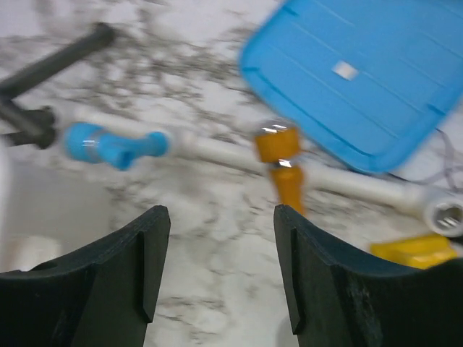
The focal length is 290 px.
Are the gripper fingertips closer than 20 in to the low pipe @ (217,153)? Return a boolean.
True

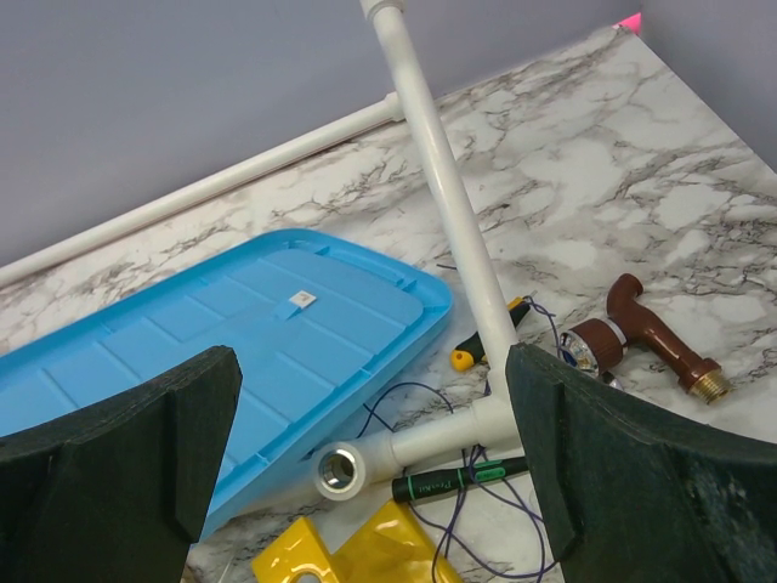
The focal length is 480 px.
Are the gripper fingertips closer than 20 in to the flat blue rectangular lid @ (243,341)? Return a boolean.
True

